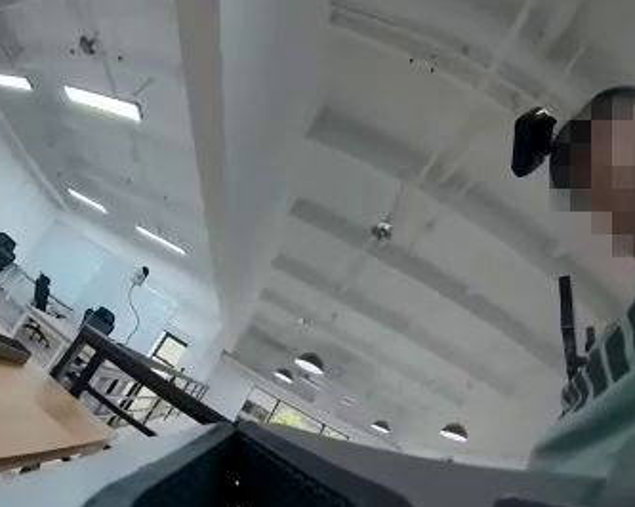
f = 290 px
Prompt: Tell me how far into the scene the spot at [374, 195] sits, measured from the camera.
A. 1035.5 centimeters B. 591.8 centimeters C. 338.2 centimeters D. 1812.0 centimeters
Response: C.

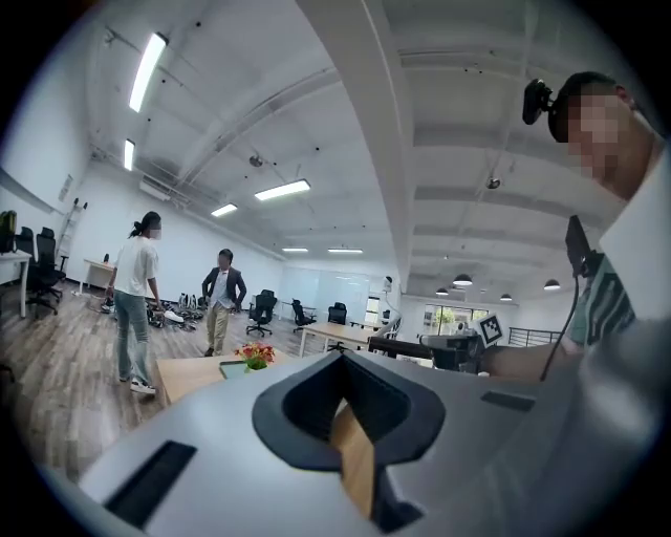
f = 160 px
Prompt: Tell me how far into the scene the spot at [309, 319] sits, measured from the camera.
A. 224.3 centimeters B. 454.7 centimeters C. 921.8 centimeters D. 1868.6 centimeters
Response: B.

